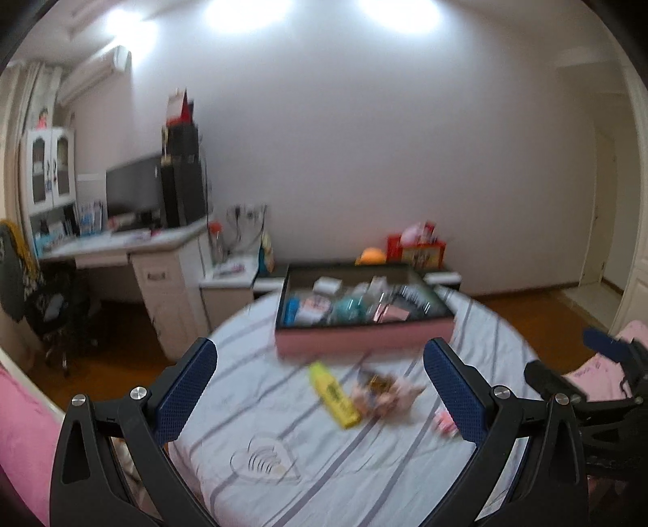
Q1. Which sits in front relative to the camera, pixel column 160, row 246 or pixel column 402, row 174?
A1. pixel column 160, row 246

Q2. Please report the distance between the lens and pixel column 399, row 190.
A2. approximately 4.7 feet

Q3. pixel column 394, row 210 or pixel column 239, row 321 nearer to camera
A3. pixel column 239, row 321

Q4. Calculate the distance from pixel column 269, row 111 to pixel column 160, row 246.
A4. approximately 3.2 feet

Q5. What's the range from the camera to pixel column 436, row 225?
A5. approximately 5.0 feet

